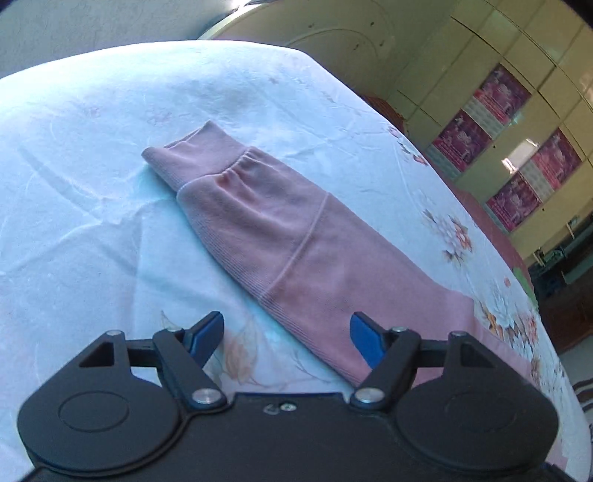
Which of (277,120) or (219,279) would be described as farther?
(277,120)

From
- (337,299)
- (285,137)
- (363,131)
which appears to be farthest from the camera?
(363,131)

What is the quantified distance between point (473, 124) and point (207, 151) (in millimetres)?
2551

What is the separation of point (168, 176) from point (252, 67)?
0.27 meters

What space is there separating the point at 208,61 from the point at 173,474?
40.0 centimetres

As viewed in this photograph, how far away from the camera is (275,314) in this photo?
0.18 metres

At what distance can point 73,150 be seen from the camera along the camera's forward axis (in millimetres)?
152

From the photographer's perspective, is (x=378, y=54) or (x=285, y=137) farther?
(x=378, y=54)

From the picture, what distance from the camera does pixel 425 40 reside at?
164.3 centimetres

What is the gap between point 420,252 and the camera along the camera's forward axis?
32.2 cm

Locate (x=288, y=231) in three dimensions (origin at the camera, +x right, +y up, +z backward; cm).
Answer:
(0.0, 1.6, -22.5)

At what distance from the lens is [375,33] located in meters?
1.11

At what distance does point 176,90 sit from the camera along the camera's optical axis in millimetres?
241

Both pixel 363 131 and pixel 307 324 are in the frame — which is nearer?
pixel 307 324

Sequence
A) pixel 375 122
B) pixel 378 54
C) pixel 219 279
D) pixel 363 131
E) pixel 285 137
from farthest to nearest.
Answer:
pixel 378 54 > pixel 375 122 > pixel 363 131 > pixel 285 137 > pixel 219 279

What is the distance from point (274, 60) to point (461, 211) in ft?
1.55

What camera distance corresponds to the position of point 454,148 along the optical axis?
80.34 inches

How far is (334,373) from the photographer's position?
17.6 centimetres

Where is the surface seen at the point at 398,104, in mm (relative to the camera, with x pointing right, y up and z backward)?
(1011, 1359, -2154)

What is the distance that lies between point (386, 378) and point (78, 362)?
0.09 meters

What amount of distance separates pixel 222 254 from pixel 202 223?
27 mm

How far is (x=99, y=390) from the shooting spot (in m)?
0.05

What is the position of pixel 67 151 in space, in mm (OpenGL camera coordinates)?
(-169, 76, -148)
